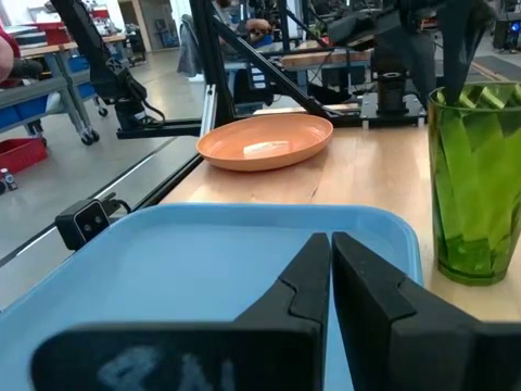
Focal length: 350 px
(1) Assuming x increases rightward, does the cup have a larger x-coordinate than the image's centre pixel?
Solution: Yes
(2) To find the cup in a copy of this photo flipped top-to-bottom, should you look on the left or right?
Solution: Right
